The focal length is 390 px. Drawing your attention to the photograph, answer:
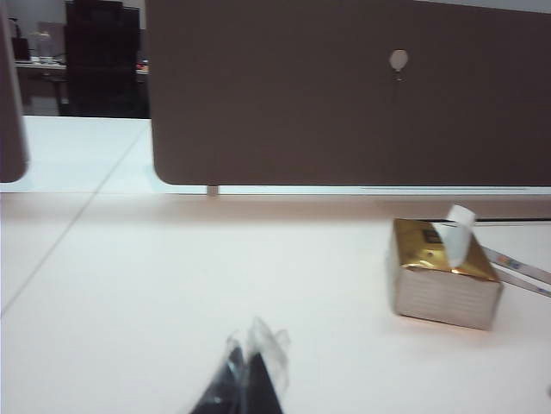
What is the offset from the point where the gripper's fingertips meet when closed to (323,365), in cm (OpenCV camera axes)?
(4.5, 10.0, 25.0)

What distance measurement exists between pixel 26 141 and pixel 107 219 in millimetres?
197

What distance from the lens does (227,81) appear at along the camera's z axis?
0.63 meters

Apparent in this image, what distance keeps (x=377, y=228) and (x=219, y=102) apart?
32.7 centimetres

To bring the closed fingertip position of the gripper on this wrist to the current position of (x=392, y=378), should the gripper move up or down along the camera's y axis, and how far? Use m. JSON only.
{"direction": "down", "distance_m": 0.107}

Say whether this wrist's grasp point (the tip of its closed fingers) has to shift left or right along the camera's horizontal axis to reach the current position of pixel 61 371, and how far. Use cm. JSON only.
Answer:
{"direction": "left", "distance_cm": 17.1}

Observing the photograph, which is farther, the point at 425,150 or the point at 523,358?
the point at 425,150

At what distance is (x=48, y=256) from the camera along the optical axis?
0.48 m

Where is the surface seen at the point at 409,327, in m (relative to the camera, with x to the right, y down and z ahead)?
(0.129, 0.121, 0.399)

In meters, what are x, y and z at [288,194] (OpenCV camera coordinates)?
(0.011, -0.026, 0.743)

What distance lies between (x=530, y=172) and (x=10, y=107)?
94.4 cm

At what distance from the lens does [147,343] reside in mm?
355

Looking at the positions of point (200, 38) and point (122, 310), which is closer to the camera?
point (122, 310)

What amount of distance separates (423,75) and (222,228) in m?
0.43

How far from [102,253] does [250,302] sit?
213mm

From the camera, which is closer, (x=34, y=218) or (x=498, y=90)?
(x=34, y=218)

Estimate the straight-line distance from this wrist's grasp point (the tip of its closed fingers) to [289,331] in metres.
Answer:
0.30

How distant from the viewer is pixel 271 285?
1.489ft

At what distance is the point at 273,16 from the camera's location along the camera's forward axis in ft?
1.97

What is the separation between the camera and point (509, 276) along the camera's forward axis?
1.659 feet

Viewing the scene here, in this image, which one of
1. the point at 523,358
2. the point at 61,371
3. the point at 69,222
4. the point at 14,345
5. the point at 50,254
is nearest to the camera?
the point at 61,371

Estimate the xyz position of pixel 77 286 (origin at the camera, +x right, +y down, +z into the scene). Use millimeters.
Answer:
(-225, 86, 429)

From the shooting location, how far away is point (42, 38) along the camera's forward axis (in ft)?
9.30

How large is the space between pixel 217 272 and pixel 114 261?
12.7 cm

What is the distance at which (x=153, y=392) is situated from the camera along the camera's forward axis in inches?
12.11

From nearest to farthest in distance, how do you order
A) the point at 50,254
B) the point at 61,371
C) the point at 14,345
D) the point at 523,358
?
the point at 61,371, the point at 14,345, the point at 523,358, the point at 50,254

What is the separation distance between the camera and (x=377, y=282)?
0.48 m
